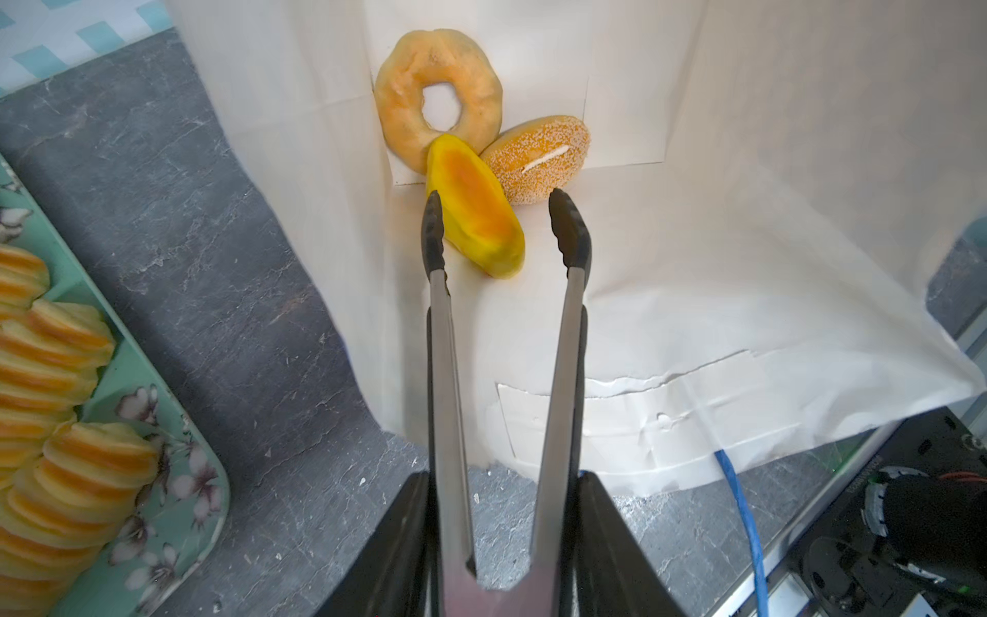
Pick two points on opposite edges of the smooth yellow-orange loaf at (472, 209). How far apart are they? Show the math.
True size: about 11.0 cm
Endpoints: (438, 137), (505, 278)
Size in pixels = sqrt((505 - 438)^2 + (278 - 137)^2) = 156 px
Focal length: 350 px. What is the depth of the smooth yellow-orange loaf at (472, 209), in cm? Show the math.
Distance = focal length * true size / size in pixels = 350 * 11.0 / 156 = 24.7 cm
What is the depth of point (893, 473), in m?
0.28
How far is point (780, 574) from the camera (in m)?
0.27
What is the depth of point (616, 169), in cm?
31.2
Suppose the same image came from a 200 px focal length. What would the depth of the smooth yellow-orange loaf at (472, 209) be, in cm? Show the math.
Distance = focal length * true size / size in pixels = 200 * 11.0 / 156 = 14.1 cm
